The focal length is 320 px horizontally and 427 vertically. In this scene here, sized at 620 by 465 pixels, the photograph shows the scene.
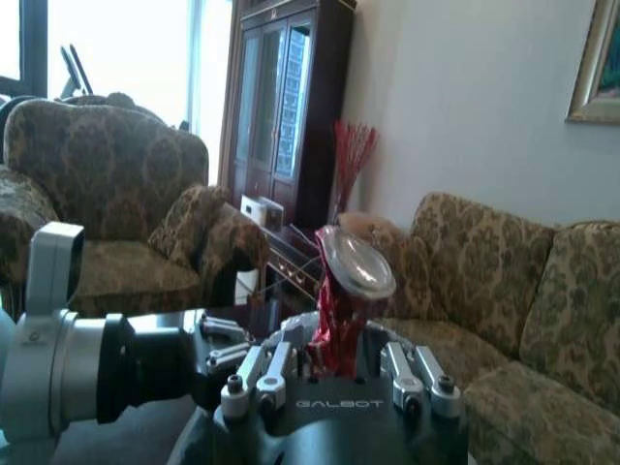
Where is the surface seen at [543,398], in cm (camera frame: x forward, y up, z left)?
(123.0, -47.6, -91.5)

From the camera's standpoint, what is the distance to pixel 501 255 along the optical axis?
5.458 ft

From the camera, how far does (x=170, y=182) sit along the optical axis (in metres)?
1.99

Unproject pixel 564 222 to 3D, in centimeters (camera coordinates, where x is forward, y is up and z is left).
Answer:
(171.0, 6.4, -138.2)

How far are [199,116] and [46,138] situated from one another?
9.092 feet

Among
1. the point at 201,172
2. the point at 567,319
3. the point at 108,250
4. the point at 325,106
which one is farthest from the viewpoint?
the point at 325,106

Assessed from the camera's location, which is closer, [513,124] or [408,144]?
[513,124]

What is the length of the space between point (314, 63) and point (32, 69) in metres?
2.86

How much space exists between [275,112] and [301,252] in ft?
5.03

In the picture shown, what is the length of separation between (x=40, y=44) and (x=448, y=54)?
3.90 m

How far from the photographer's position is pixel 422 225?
79.44 inches

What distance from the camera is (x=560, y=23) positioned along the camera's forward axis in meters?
1.74

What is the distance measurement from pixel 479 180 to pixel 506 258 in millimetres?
560

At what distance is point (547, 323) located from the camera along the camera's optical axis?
147.3 cm

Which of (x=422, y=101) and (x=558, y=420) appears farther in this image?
(x=422, y=101)

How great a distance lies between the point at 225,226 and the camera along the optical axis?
5.621ft

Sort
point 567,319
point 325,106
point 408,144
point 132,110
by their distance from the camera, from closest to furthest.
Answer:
point 567,319 < point 132,110 < point 408,144 < point 325,106

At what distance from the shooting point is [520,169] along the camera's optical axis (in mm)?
1878

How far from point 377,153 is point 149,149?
69.51 inches

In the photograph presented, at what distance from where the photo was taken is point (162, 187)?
195.4 cm

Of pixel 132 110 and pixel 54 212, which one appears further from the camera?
pixel 132 110

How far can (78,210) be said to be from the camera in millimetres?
1659

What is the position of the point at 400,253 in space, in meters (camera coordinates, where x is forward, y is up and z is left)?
(1.709, -0.062, -0.479)
